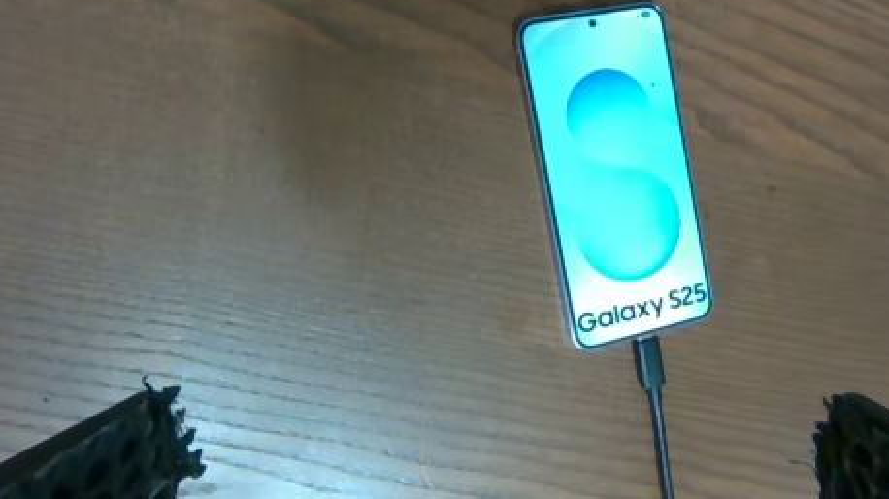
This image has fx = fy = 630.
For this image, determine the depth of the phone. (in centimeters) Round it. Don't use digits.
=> twenty-seven centimetres
